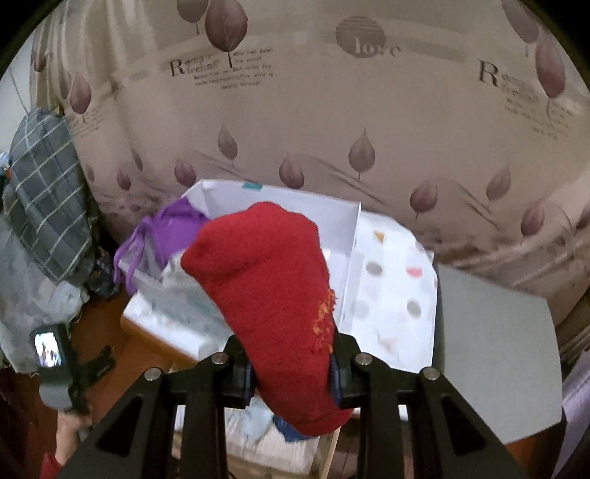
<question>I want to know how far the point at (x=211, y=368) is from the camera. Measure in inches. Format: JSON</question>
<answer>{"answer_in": 2.9}</answer>
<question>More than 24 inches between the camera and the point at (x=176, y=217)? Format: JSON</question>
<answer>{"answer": false}</answer>
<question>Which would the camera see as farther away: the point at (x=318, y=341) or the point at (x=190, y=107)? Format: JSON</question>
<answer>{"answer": "point at (x=190, y=107)"}</answer>
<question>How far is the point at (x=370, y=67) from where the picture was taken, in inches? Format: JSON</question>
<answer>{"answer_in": 10.1}</answer>
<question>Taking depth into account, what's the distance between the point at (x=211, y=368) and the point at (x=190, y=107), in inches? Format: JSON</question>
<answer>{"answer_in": 21.0}</answer>
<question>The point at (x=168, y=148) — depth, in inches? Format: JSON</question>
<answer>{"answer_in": 18.9}</answer>
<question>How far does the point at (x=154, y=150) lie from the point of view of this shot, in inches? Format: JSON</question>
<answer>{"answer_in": 19.0}</answer>
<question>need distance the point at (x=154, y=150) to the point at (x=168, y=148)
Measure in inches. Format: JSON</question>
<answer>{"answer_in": 2.0}</answer>
